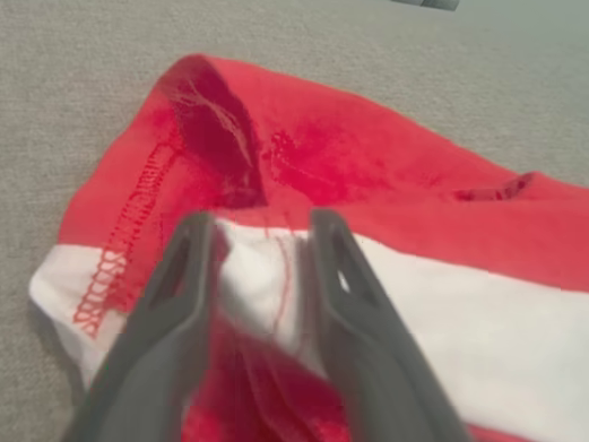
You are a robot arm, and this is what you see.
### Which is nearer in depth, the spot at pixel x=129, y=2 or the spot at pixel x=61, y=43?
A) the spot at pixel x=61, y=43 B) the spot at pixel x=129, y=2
A) the spot at pixel x=61, y=43

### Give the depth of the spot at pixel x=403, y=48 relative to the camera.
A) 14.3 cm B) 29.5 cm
B) 29.5 cm

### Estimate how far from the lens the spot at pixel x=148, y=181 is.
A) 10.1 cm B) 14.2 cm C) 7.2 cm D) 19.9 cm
B) 14.2 cm

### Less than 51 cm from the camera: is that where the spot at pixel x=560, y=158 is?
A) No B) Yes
B) Yes

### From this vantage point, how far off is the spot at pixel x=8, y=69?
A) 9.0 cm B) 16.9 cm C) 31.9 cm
B) 16.9 cm

